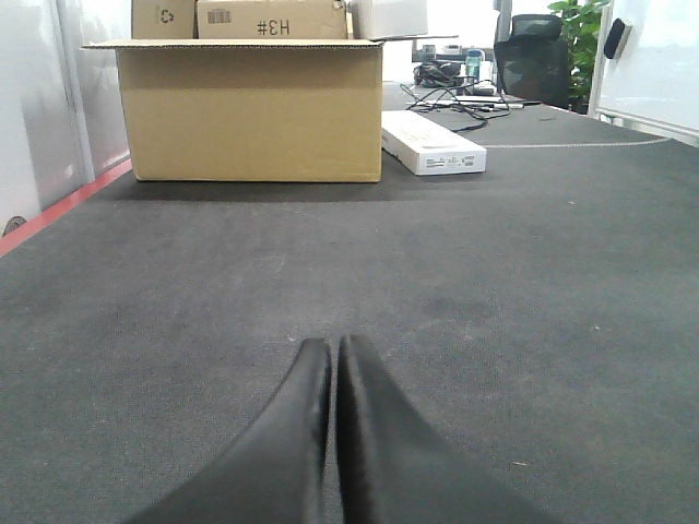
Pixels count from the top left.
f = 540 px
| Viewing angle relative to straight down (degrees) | 67 |
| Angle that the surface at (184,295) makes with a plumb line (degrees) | 90 |
